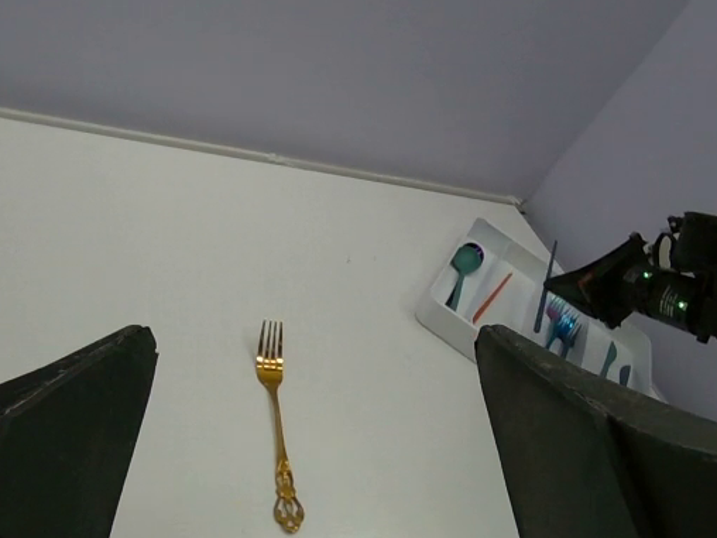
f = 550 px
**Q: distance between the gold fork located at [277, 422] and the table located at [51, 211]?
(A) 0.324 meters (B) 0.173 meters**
A

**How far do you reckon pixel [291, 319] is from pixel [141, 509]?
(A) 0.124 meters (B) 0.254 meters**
B

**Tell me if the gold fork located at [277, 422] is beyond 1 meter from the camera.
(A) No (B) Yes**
A

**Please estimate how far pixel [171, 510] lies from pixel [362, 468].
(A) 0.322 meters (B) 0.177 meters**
B

